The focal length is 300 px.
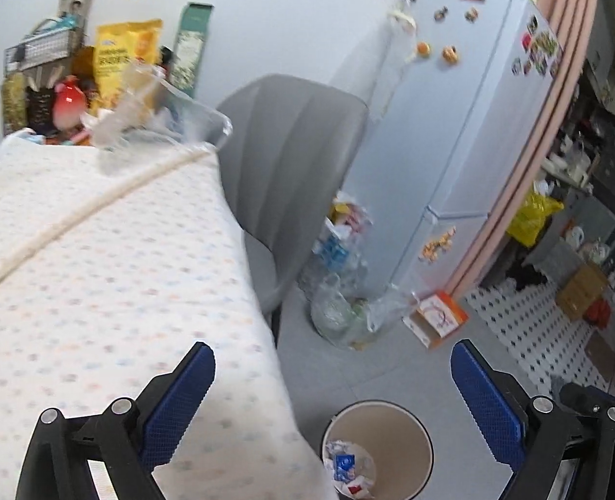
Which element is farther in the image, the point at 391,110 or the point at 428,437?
the point at 391,110

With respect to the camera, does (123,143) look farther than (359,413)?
No

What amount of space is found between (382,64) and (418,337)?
1.22m

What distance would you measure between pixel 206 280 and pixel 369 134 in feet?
3.51

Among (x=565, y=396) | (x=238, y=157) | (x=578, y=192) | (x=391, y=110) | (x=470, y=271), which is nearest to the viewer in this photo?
(x=565, y=396)

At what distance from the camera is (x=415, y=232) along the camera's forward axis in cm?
104.9

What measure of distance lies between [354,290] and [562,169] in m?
1.47

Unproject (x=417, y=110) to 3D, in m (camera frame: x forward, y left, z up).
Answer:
(0.935, -0.386, 0.506)

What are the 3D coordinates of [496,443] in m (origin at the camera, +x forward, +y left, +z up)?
(0.062, -0.056, -0.058)

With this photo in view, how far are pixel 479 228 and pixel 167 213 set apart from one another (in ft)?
4.12

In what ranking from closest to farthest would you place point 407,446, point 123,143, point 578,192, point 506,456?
point 506,456, point 123,143, point 407,446, point 578,192

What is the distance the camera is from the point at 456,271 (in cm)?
134.3

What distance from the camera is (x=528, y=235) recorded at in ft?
3.96

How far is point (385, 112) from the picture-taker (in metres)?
1.01

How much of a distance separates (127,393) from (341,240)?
978 millimetres

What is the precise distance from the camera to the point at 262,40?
84.6 centimetres

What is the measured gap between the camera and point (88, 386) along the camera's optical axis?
179mm

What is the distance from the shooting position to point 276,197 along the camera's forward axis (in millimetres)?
796

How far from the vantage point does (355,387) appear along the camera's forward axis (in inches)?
40.07

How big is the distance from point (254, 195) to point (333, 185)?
1.013ft

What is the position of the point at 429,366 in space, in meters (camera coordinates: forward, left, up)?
(1.149, -0.523, -0.508)

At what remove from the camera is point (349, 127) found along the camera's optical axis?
2.043 ft

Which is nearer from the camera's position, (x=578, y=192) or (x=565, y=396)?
(x=565, y=396)
